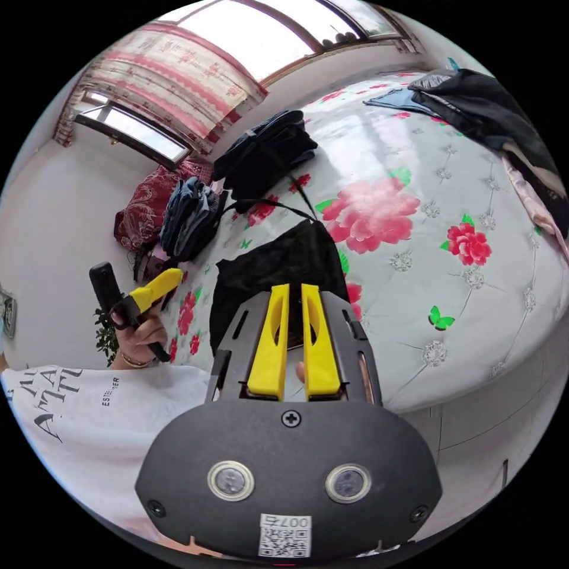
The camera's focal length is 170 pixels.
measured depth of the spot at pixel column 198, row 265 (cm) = 85.2
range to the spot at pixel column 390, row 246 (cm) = 27.3
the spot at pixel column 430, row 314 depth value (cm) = 19.7
